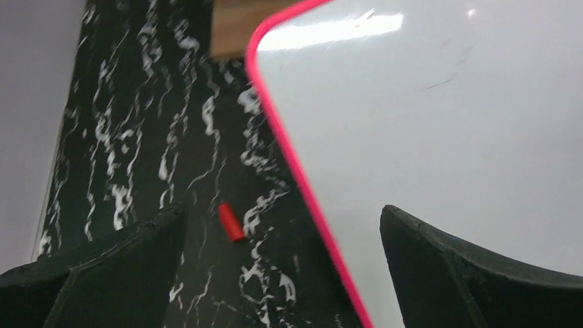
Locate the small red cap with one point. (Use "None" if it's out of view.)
(231,221)
